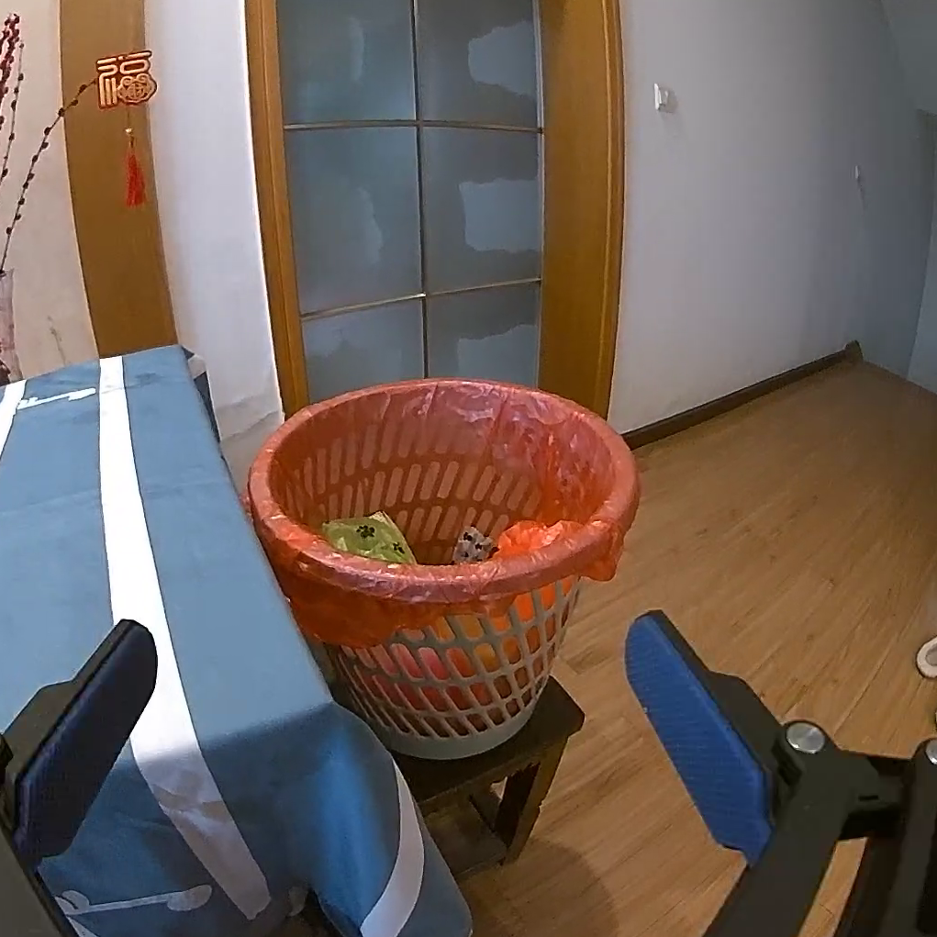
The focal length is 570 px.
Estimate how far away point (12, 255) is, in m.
0.828
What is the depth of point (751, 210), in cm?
174.6
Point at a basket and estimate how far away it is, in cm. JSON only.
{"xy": [441, 655], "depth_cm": 35.9}
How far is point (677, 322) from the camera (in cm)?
178.2
